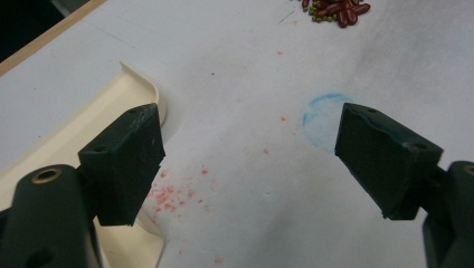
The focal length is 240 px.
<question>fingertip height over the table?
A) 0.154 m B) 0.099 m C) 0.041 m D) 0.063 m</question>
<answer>D)</answer>
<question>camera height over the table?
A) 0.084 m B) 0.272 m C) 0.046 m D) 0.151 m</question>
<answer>D)</answer>
